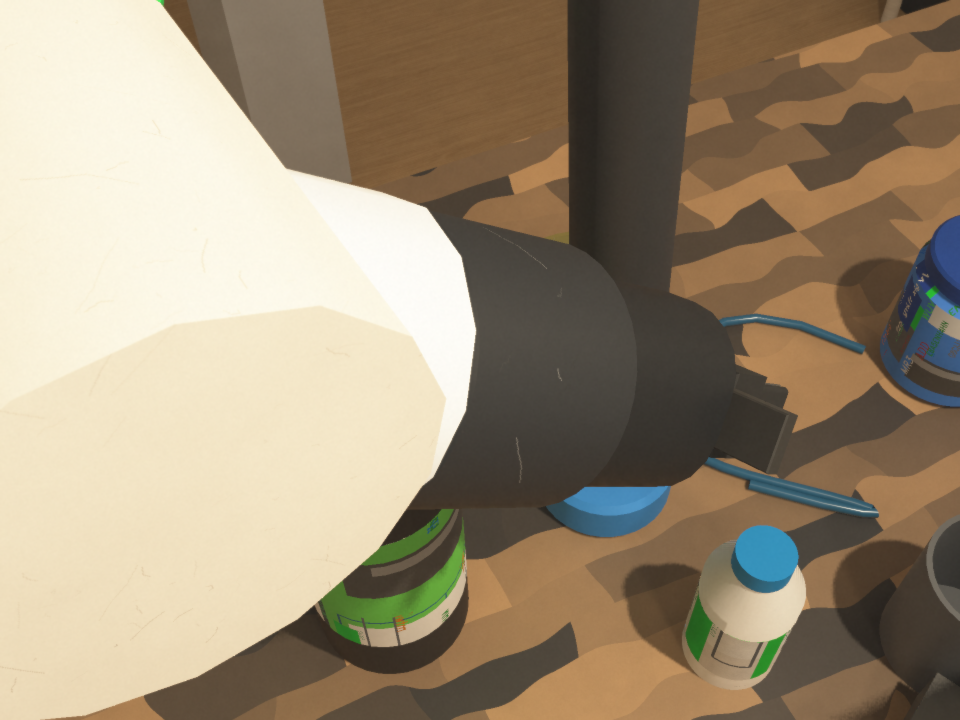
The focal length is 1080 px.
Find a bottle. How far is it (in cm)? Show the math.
Position in the image: (744, 608)
Opposite edges: (698, 583), (790, 629)
Span in pixels = √((790 - 698)² + (629 - 583)²) = 103 px
Physical span ≈ 4.9 cm
Depth = focal length × physical span / span in pixels = 1080 × 4.9 / 103 = 51.4 cm
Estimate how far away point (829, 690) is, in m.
0.597
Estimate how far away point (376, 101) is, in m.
2.093
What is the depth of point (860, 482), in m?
0.675
